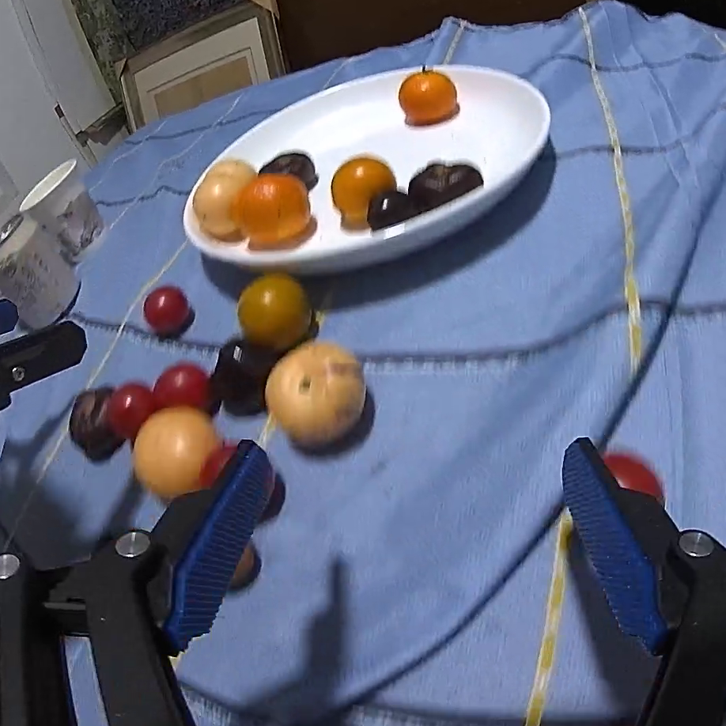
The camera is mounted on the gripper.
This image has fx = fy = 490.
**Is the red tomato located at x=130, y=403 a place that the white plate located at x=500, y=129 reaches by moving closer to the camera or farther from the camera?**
Closer

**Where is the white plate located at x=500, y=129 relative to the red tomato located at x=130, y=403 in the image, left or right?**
Right

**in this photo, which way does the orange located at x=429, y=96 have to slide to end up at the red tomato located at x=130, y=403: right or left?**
Left

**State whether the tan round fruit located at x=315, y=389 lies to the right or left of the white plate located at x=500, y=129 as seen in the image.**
Left

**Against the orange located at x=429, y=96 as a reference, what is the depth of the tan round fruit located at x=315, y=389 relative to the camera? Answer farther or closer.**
Closer

